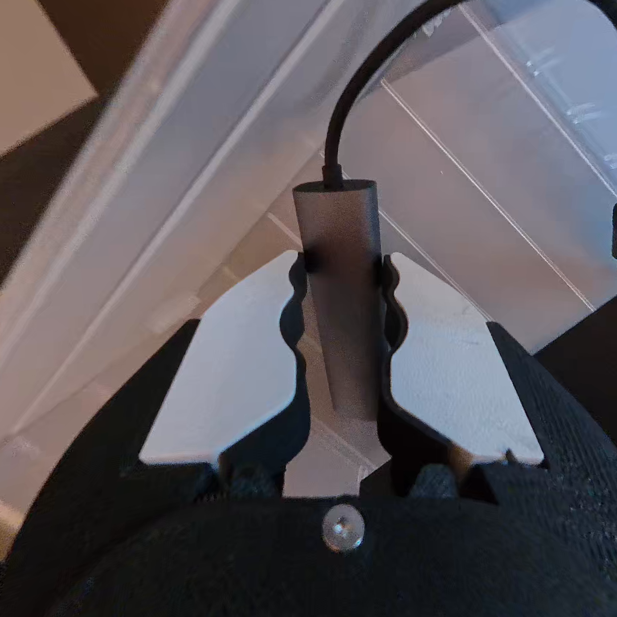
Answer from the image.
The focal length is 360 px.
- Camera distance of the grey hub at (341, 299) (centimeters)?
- 13.0 centimeters.
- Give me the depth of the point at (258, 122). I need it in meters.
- 0.079 meters.
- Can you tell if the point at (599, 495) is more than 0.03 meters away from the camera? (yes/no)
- Yes.
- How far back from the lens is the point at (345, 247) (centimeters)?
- 11.9 centimeters.
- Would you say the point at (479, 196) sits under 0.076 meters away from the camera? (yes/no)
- No.
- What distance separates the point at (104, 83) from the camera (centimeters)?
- 14.5 centimeters.
